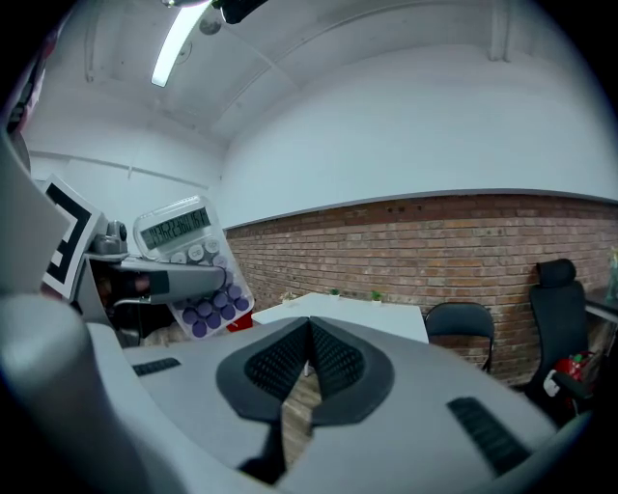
What is the depth value of the spot at (262, 266)? No need to be exact.
156 cm
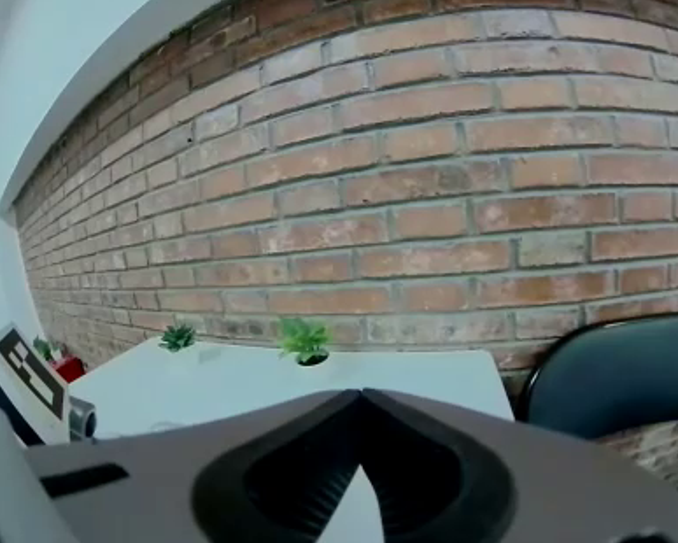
What is the depth value of the spot at (120, 277)? No need to be exact.
66 cm
